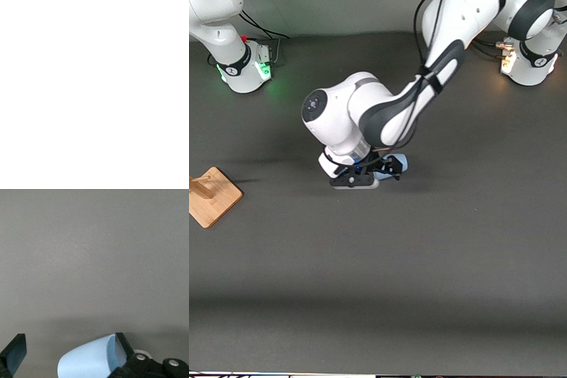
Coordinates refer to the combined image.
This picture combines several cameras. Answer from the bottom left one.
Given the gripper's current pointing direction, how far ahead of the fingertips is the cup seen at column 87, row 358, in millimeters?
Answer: That'd be 43 millimeters.
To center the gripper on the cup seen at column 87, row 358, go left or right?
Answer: Going by the photo, right.
